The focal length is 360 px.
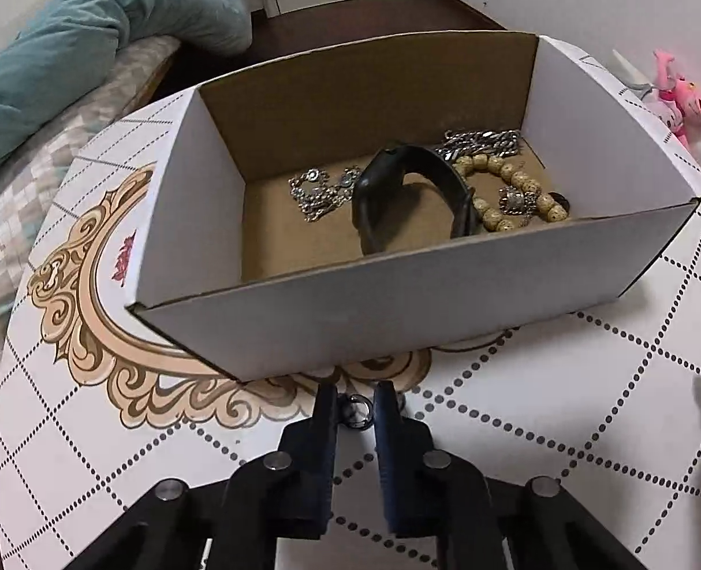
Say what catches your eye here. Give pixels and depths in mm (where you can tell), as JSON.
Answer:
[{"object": "teal duvet", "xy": [38, 57]}, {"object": "black band", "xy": [407, 190]}, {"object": "white cardboard box", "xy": [407, 304], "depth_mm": 97}, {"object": "patterned table", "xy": [608, 386], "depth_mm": 113}, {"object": "beaded bracelet", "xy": [516, 194]}, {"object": "small dark ring", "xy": [358, 410]}]

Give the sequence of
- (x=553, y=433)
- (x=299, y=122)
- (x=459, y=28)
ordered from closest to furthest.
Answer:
(x=553, y=433), (x=299, y=122), (x=459, y=28)

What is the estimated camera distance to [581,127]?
12.6 centimetres

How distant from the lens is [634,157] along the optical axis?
0.10m

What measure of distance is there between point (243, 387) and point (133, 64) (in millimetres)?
638

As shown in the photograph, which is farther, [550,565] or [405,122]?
[405,122]

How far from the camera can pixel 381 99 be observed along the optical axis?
0.524ft

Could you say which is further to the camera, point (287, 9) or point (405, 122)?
point (287, 9)

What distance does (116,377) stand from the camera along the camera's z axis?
0.15 meters

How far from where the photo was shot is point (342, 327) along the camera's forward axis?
0.10 m

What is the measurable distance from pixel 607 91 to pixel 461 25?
5.441 ft

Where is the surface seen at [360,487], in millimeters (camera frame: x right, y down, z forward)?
(4, 72, 112)

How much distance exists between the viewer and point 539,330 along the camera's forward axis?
0.428ft

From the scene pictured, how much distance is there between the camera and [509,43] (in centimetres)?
13.3

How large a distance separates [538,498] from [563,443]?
0.206ft

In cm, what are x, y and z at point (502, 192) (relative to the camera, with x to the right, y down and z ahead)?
(7.5, -4.7, 16.1)

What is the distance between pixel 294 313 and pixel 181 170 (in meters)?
0.07

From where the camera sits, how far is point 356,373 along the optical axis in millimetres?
134
